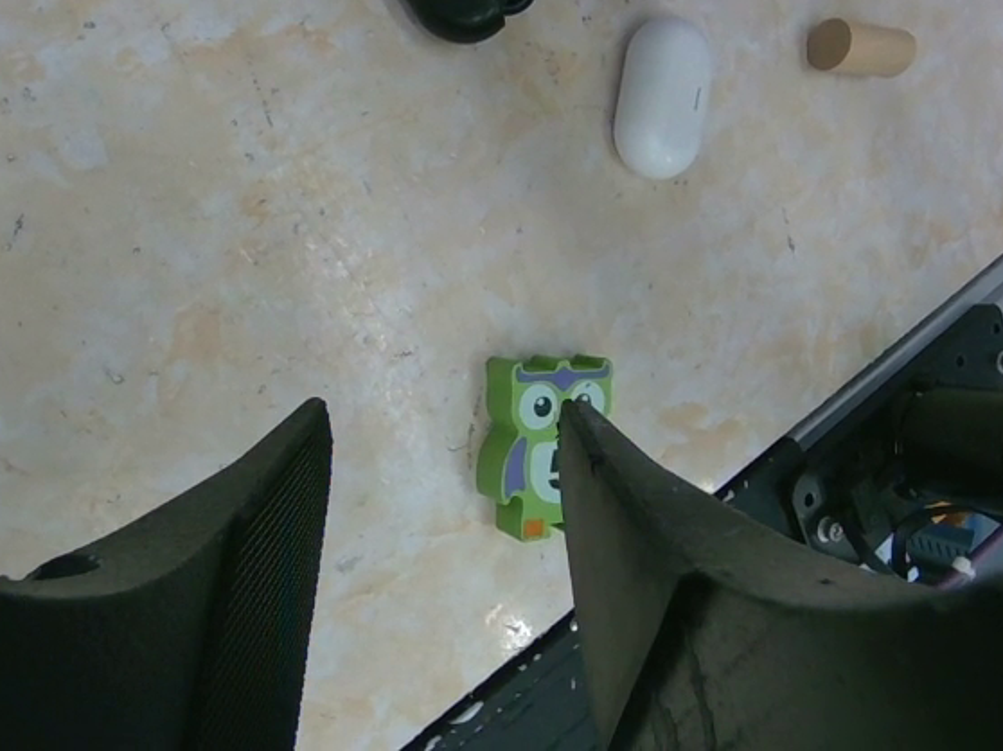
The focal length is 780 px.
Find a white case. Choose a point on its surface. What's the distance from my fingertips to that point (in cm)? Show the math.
Where the fingertips would meet: pixel (445, 421), depth ≈ 14.9 cm
White case: pixel (662, 94), depth ≈ 31.3 cm
Forward = object depth - fingertip depth = 31.3 - 14.9 = 16.4 cm
Right of the fingertips ≈ 8.7 cm
Down from the fingertips ≈ -11.0 cm
Distance = sqrt(forward^2 + right^2 + down^2) = sqrt(16.4^2 + 8.7^2 + (-11.0)^2) = 21.6 cm
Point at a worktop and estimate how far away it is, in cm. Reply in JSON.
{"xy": [31, 212], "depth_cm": 23.1}
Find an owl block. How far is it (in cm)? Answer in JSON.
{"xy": [536, 464], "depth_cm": 29.8}
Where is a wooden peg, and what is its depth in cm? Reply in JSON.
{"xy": [861, 49], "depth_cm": 36.7}
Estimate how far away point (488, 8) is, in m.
0.273
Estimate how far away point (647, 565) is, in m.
0.083
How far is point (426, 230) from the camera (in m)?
0.292
